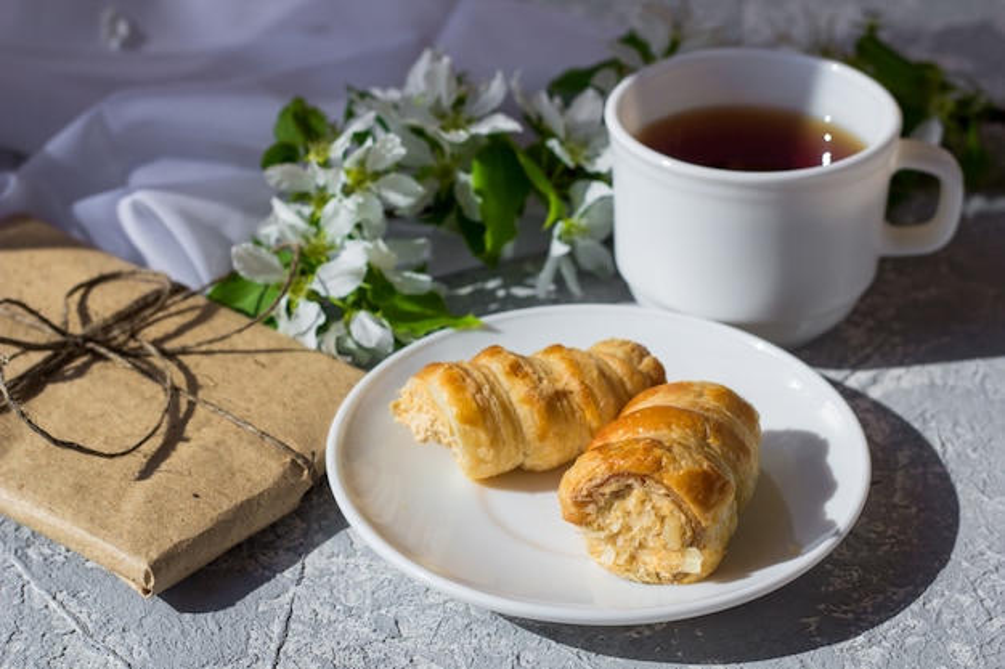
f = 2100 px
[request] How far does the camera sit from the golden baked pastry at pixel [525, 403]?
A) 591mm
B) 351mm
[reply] A)
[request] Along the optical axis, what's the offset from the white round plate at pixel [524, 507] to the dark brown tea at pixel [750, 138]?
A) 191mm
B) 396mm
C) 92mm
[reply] C)
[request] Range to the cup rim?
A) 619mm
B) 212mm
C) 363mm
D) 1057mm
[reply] A)
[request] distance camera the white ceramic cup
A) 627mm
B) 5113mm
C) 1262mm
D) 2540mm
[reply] A)
